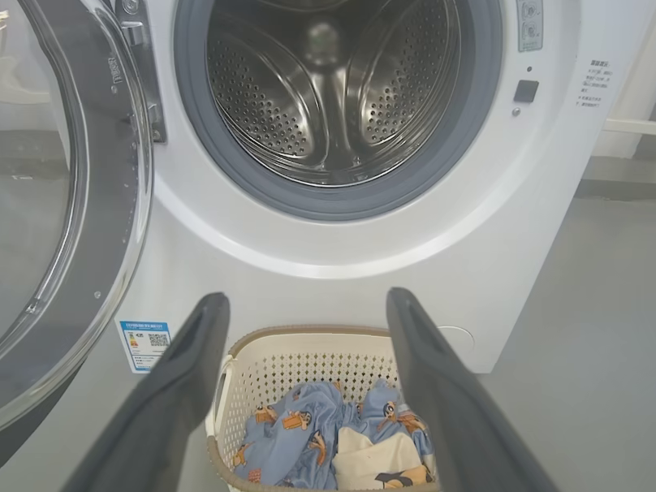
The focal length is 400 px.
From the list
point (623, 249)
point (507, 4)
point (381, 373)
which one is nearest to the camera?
point (507, 4)

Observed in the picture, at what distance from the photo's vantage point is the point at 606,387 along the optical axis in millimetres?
665

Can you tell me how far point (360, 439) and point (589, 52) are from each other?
0.48 m

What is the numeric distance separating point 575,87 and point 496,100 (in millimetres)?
76

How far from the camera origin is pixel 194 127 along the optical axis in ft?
1.33

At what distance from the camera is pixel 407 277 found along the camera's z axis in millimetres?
523

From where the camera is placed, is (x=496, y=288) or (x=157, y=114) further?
(x=496, y=288)

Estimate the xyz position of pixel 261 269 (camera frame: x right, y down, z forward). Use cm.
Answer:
(-8.2, 3.0, 49.9)

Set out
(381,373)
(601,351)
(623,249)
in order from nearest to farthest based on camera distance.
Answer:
1. (381,373)
2. (601,351)
3. (623,249)

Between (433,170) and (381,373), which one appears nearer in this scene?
(433,170)

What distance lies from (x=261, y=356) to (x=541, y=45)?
0.48 m

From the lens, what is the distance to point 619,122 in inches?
51.01

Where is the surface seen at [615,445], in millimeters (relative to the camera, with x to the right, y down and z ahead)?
(408, 284, 579)

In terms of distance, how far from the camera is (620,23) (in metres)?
0.37

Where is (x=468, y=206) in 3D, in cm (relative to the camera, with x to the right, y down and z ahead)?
(16.7, -4.7, 48.5)

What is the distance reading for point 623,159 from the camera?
145.0cm

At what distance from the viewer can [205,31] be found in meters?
0.35

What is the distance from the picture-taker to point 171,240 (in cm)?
46.6

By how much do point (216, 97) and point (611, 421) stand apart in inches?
27.95

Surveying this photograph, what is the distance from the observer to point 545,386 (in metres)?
0.66

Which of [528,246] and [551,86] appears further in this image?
[528,246]

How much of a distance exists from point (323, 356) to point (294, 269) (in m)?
0.14

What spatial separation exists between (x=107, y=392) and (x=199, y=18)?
52.9 centimetres
